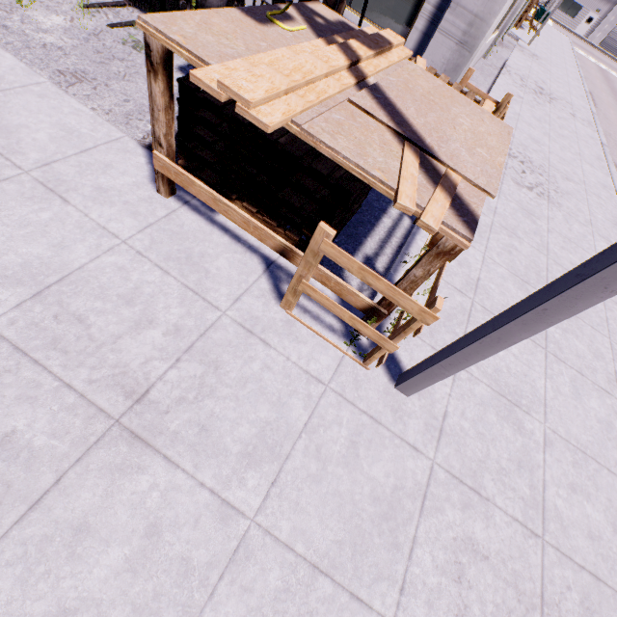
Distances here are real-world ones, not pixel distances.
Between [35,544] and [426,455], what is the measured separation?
301cm

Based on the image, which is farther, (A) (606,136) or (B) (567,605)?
(A) (606,136)

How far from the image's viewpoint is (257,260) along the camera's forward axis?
11.6ft

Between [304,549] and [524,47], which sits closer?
[304,549]

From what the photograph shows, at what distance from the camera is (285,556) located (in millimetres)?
2221

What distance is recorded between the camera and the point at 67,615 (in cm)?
175

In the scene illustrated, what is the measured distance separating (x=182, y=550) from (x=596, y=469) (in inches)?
176

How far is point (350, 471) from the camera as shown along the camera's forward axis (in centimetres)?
267

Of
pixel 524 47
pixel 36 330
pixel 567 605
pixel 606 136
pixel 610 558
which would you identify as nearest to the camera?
pixel 36 330

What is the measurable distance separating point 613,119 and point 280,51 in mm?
26011

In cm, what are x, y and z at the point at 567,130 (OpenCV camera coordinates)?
(999, -686, 1191)

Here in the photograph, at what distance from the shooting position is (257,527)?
7.40 feet

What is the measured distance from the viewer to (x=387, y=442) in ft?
9.60

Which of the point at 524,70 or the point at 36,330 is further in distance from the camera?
the point at 524,70

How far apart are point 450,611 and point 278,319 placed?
9.08 feet

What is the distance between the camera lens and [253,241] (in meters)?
3.68

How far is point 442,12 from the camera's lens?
6246mm

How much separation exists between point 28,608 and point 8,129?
4.32 metres

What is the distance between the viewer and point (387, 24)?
6875 mm

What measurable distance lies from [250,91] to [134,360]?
7.28 ft

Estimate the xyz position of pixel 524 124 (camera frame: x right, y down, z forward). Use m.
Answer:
(7.25, -6.15, 10.33)

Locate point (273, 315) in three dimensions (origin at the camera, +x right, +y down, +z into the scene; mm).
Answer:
(-369, 76, 3236)

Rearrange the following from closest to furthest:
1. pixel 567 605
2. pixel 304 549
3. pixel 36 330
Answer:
pixel 304 549, pixel 36 330, pixel 567 605
